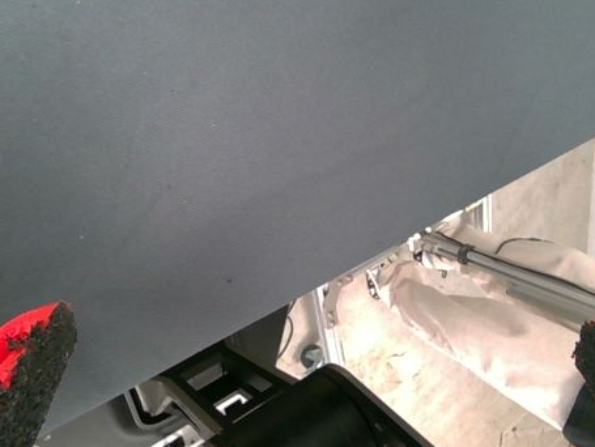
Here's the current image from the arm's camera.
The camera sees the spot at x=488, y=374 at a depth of 118.5 centimetres.
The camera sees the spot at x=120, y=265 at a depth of 19.1 centimetres.
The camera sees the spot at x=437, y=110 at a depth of 27.2 centimetres.
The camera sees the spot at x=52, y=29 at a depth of 15.7 centimetres.
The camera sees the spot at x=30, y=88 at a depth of 15.7 centimetres.
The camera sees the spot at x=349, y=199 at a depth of 25.2 centimetres.
